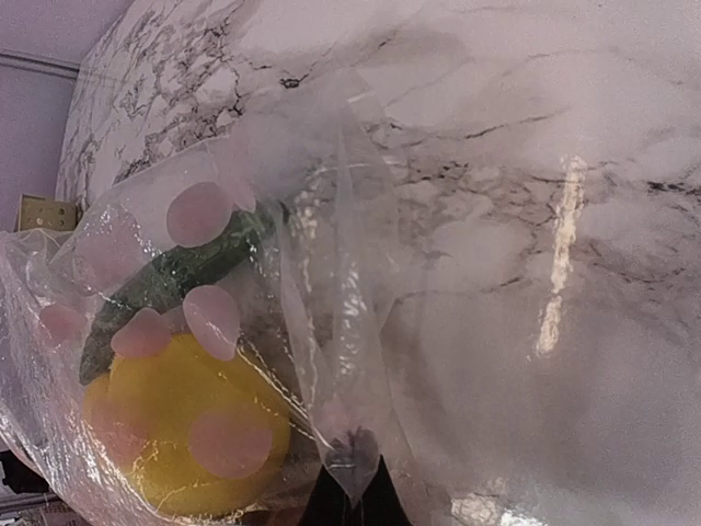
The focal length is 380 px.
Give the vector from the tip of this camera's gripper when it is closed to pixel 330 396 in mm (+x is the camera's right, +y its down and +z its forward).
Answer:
(-5, -10, 18)

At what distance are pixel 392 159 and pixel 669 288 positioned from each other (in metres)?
0.093

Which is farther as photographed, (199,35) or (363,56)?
(199,35)

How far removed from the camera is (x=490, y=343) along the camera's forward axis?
10.1cm

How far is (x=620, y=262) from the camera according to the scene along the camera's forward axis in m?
0.079

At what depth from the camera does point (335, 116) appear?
13.3cm

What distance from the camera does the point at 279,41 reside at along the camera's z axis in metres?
0.161

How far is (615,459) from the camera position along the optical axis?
0.245 ft

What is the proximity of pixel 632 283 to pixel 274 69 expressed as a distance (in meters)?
0.168

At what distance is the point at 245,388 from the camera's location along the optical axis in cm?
11.5

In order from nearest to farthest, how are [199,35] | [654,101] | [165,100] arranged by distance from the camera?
[654,101]
[199,35]
[165,100]

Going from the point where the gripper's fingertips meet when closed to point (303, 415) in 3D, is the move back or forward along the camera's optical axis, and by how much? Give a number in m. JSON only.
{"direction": "forward", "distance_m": 0.022}

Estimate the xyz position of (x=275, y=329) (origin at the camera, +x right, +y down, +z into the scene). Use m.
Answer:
(-0.023, 0.024, 0.127)

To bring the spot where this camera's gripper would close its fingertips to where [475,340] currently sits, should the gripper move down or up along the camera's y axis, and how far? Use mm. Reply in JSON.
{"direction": "up", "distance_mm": 29}

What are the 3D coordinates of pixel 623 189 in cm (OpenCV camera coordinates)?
(7.3, -1.8, 7.8)

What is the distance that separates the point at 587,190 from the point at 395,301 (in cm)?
6.8

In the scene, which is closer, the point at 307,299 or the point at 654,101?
the point at 654,101

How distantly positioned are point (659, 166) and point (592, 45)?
4.0 centimetres

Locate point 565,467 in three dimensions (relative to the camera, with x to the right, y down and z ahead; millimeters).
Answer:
(64, 59, 83)

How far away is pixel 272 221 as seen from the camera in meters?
0.137

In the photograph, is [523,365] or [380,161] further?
[380,161]

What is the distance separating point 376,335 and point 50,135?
841 mm

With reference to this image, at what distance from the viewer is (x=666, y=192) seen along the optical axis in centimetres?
7.0

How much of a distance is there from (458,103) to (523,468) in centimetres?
11.3

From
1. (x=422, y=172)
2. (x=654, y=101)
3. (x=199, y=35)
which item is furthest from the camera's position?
(x=199, y=35)

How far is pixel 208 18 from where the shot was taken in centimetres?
21.2

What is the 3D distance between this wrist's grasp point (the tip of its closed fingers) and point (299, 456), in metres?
0.027
